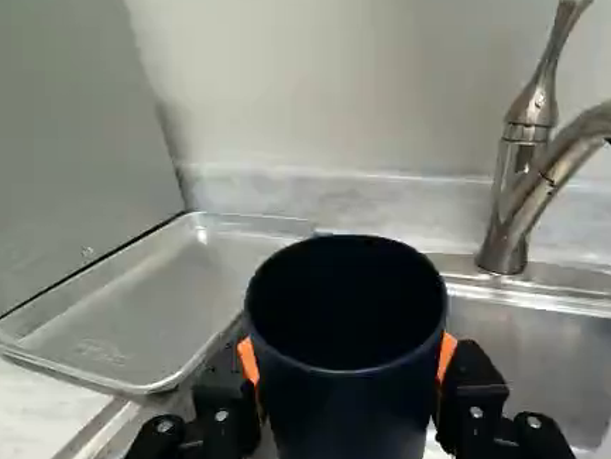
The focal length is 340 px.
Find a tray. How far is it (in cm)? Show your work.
Location: (130, 324)
Opposite edges: (54, 370), (310, 226)
Size in pixels = sqrt((310 - 54)^2 + (370 - 226)^2) = 294 px
True size ≈ 33.8 cm
Distance = focal length * true size / size in pixels = 340 * 33.8 / 294 = 39.1 cm
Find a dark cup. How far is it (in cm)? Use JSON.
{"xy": [343, 310], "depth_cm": 17.6}
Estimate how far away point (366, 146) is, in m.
0.482
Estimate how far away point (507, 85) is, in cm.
39.8
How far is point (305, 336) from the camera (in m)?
0.173
